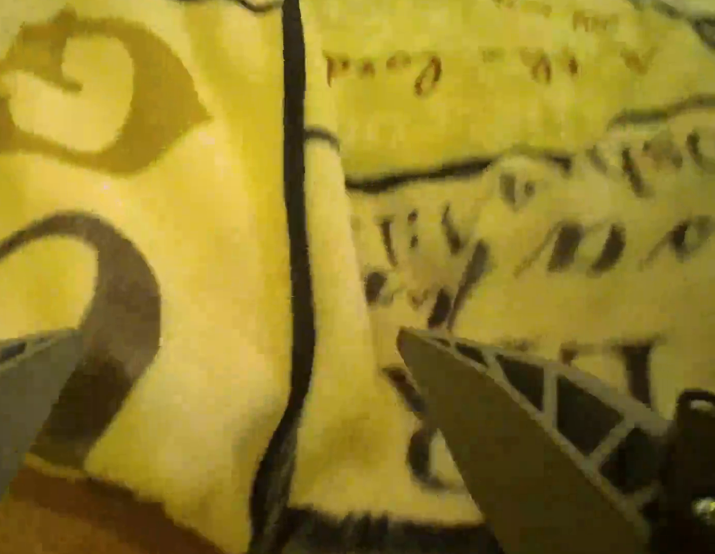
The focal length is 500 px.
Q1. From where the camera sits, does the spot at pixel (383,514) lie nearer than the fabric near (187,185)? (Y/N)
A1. Y

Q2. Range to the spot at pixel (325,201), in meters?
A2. 0.219 meters

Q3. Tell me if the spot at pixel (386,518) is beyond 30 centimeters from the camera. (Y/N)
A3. N

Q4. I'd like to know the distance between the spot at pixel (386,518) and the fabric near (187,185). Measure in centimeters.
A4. 15.6 centimeters

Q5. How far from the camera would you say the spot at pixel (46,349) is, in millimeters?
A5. 90 millimeters

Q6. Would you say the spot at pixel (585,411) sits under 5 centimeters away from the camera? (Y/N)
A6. N

